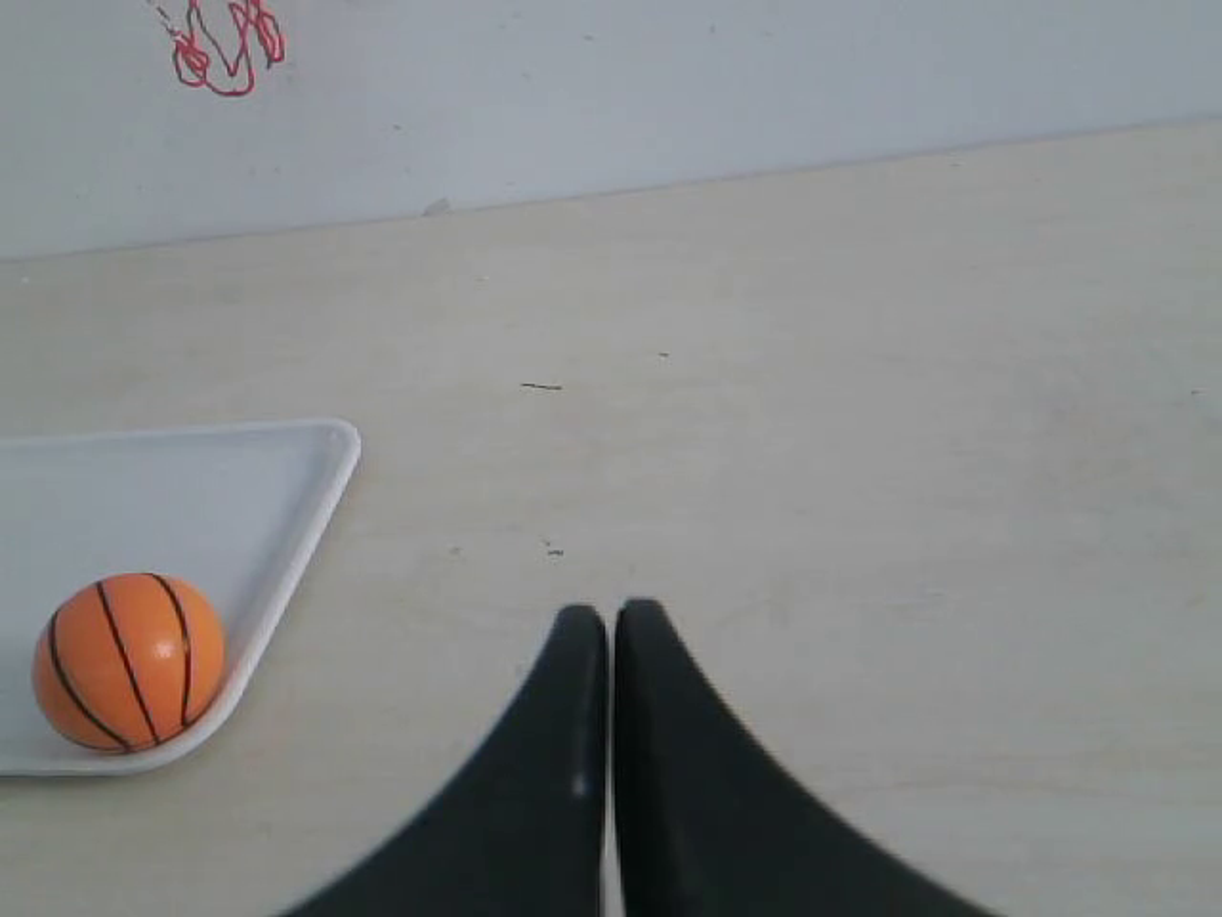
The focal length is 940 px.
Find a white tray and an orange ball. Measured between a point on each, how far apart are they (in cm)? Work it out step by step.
White tray: at (231, 480), depth ~ 45.4 cm
Orange ball: at (126, 661), depth ~ 31.1 cm
Offset in the image plane ~ 5.5 cm
Depth offset = 45.4 - 31.1 = 14.3 cm
Distance = sqrt(offset in the image plane**2 + depth offset**2) = sqrt(5.5**2 + 14.3**2) = 15.3 cm
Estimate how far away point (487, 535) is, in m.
0.398
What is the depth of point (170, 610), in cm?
32.3
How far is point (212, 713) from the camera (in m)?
0.337
